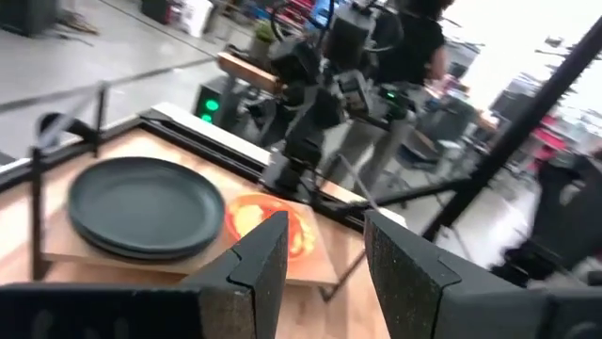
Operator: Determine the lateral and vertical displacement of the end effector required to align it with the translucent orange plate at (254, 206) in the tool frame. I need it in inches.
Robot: The gripper should go 3.8 in to the left and 7.3 in down.
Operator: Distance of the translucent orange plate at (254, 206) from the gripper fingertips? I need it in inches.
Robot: Close to 17.3 in.
